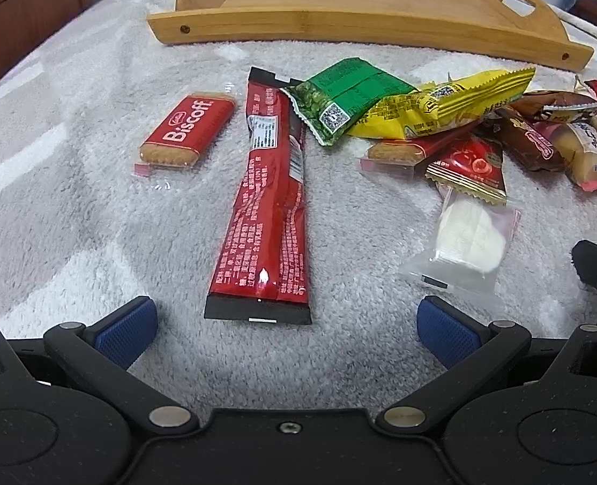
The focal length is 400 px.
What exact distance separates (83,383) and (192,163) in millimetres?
134

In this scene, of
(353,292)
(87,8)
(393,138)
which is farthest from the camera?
(87,8)

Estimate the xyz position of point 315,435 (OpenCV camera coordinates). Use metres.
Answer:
(0.003, 0.032, 0.060)

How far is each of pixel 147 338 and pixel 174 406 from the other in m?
0.073

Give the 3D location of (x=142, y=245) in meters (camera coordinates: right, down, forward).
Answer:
(-0.069, 0.002, 0.169)

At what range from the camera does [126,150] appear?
0.205m

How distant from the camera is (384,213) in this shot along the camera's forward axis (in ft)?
0.586

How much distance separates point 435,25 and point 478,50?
0.143 feet

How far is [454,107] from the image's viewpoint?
0.485 ft

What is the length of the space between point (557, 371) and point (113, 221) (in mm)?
182

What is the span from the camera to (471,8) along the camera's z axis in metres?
0.351

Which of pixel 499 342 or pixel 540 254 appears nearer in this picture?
pixel 499 342

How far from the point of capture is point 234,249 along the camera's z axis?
5.85 inches

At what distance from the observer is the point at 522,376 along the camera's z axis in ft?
0.273

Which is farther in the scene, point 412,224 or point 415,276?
point 412,224

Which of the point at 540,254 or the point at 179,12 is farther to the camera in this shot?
the point at 179,12

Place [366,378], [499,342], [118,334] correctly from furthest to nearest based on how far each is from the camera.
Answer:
1. [366,378]
2. [118,334]
3. [499,342]

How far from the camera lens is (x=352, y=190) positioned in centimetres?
18.7

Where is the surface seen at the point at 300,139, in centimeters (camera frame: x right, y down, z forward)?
(0.1, -5.2, 20.0)

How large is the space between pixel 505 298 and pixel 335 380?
0.080 metres

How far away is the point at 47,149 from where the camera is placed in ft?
0.688

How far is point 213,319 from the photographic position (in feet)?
0.492

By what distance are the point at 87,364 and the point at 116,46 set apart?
305 millimetres
